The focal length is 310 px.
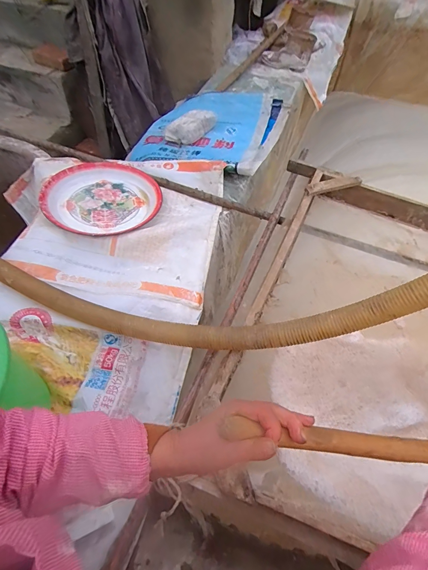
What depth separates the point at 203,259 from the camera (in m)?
0.945

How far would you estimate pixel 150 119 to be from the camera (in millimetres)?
1777

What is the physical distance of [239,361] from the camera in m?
0.771

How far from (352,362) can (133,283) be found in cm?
64.3

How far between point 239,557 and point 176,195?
1.006 m

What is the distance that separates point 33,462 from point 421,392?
89.6cm

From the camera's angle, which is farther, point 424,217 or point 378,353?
point 424,217

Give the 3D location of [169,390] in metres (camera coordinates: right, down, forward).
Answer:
(-0.109, 0.260, 0.766)

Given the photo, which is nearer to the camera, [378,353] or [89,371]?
[89,371]

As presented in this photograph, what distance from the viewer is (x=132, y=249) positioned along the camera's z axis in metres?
0.933

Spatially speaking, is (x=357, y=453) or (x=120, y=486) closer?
(x=120, y=486)

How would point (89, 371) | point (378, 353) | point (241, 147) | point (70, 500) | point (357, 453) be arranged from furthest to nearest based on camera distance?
point (241, 147), point (378, 353), point (89, 371), point (357, 453), point (70, 500)

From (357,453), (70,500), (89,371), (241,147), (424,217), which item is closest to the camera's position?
(70,500)

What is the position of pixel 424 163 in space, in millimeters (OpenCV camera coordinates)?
(1470, -849, 2169)

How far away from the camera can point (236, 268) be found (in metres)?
1.421

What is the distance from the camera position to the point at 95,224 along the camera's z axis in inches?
38.90

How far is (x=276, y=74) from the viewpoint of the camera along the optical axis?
1590 millimetres

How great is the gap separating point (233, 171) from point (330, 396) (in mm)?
811

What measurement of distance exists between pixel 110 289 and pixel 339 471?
2.349ft

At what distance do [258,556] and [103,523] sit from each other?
1.093 feet

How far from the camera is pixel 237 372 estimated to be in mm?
761

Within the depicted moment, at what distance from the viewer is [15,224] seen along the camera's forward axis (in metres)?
1.586

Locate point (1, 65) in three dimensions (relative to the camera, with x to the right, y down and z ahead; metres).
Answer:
(-1.167, -1.212, 1.711)
